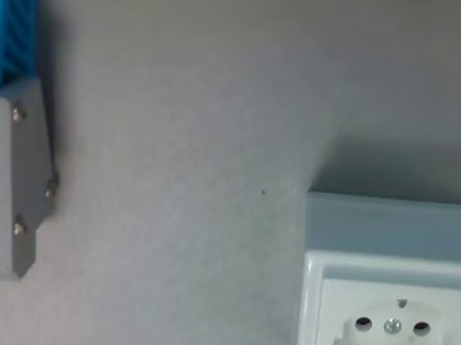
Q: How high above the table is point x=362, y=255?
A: roughly 44mm
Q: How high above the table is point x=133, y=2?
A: roughly 0mm
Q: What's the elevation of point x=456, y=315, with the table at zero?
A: roughly 49mm
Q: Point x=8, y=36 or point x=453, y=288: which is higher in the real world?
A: point x=453, y=288
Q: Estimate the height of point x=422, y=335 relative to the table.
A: roughly 33mm
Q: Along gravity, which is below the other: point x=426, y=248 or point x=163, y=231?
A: point x=163, y=231
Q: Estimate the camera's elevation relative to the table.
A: roughly 259mm
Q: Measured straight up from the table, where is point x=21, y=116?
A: roughly 30mm
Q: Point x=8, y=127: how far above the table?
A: roughly 39mm
